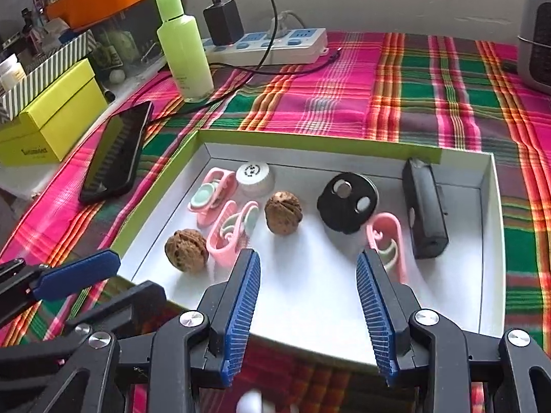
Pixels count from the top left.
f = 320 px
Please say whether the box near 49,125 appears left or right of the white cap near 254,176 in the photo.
left
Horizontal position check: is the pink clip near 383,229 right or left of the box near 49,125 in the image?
right
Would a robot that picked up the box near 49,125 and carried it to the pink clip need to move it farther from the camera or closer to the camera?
closer
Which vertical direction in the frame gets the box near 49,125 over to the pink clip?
down
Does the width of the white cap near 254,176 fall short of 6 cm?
Yes
